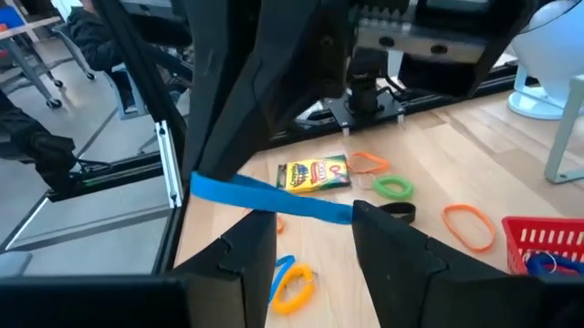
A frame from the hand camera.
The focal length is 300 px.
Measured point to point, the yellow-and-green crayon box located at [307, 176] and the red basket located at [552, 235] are 0.297m apart.
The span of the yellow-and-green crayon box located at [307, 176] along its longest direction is 0.112m.
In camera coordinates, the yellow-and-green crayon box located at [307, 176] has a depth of 0.469m.
